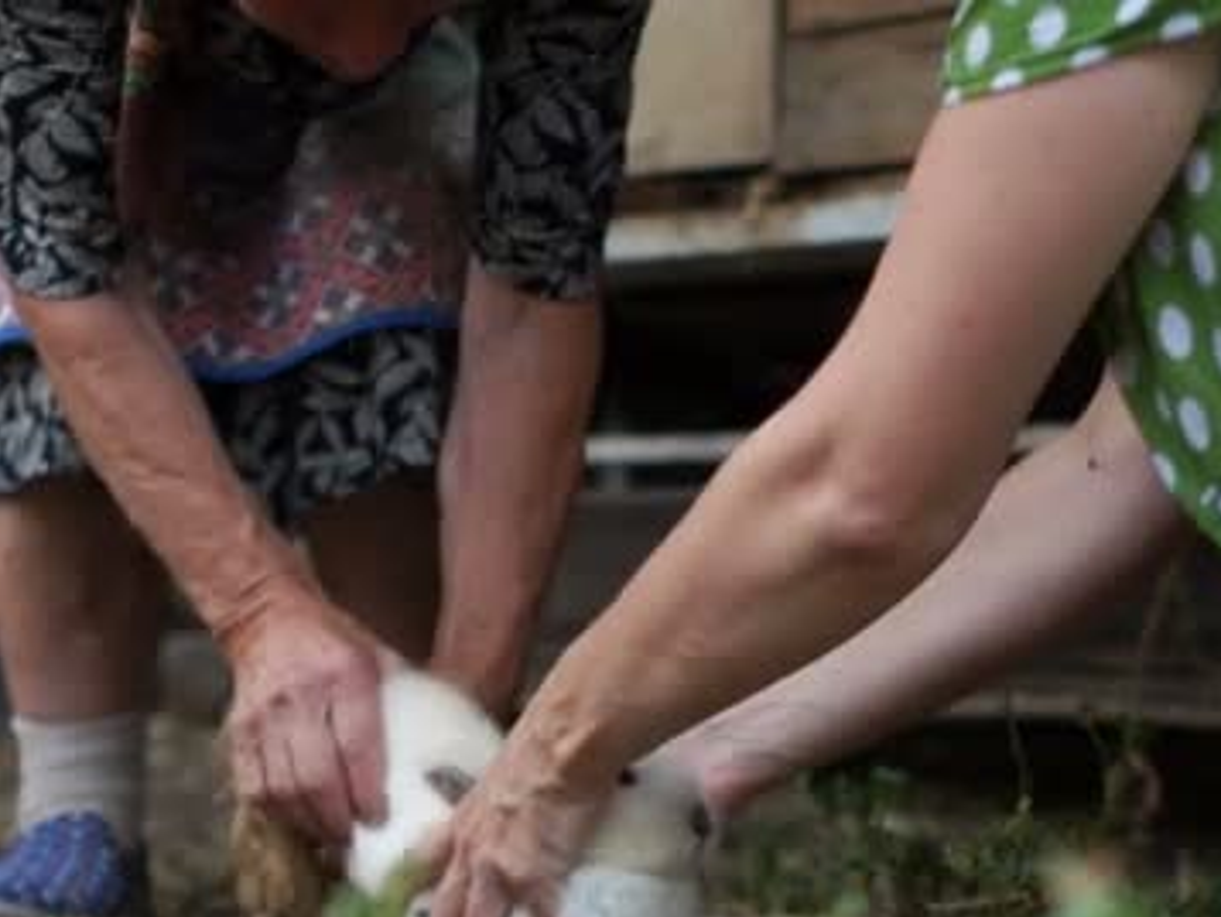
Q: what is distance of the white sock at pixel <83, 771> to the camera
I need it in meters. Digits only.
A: 3.066
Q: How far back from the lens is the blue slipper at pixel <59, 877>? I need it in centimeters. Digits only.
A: 301.4
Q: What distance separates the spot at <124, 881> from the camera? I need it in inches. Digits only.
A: 120.0
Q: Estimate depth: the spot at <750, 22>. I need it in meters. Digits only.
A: 3.393
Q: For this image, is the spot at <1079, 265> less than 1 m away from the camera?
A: no
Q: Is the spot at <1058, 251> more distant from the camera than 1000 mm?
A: yes
